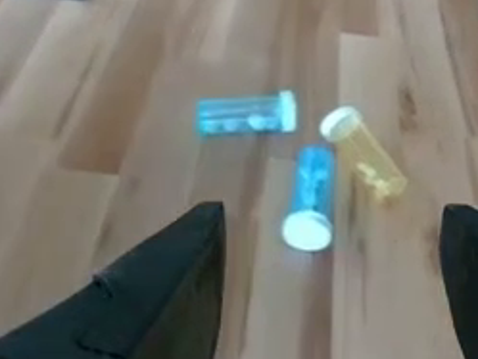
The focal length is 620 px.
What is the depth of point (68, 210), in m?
0.36
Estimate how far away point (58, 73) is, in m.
0.43
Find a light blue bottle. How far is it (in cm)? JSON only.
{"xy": [235, 114], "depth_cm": 40.5}
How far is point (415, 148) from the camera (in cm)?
42.1
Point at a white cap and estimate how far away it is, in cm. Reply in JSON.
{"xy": [308, 227], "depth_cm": 34.5}
